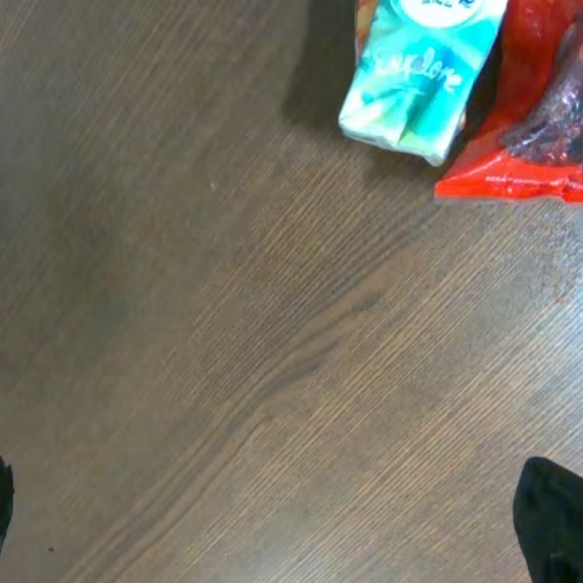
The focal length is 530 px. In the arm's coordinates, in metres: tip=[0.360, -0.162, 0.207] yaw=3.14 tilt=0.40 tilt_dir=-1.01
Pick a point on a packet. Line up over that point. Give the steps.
Packet: pixel (425, 41)
Spot straight below the gripper: (344, 316)
Error right in the image ≈ 0.038 m
Error up in the image ≈ 0.132 m
Image right, in the arm's axes = (cos(yaw), sin(yaw)) = (cos(3.14), sin(3.14)) = (-1.000, 0.002)
Image up, in the arm's axes = (-sin(yaw), cos(yaw)) = (-0.002, -1.000)
Move = error right × image right + error up × image up = 0.038 × (-1.000, 0.002) + 0.132 × (-0.002, -1.000) = (-0.038, -0.132) m
Goal = tip + move = (0.360, -0.162) + (-0.038, -0.132) = (0.322, -0.294) m
Length of the move = √((-0.038)² + (-0.132)²) = 0.137 m
Already lined up (within 0.02 m)? 0.137 ≥ 0.02, so no
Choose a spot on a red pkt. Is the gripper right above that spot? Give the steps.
Red pkt: pixel (562, 144)
Spot straight below the gripper: (344, 316)
Error right in the image ≈ 0.095 m
Error up in the image ≈ 0.084 m
Image right, in the arm's axes = (cos(yaw), sin(yaw)) = (cos(3.14), sin(3.14)) = (-1.000, 0.002)
Image up, in the arm's axes = (-sin(yaw), cos(yaw)) = (-0.002, -1.000)
Move = error right × image right + error up × image up = 0.095 × (-1.000, 0.002) + 0.084 × (-0.002, -1.000) = (-0.095, -0.084) m
Goal = tip + move = (0.360, -0.162) + (-0.095, -0.084) = (0.265, -0.246) m
Length of the move = √((-0.095)² + (-0.084)²) = 0.127 m
Lined up (within 0.02 m)? 0.127 ≥ 0.02, so no
